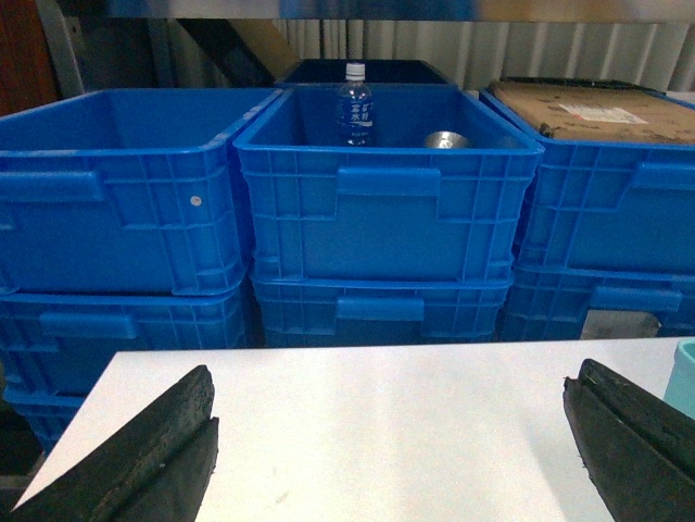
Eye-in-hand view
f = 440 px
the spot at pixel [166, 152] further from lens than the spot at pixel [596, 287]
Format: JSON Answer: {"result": false}
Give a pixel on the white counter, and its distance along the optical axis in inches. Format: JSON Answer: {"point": [380, 413], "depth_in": 16.2}
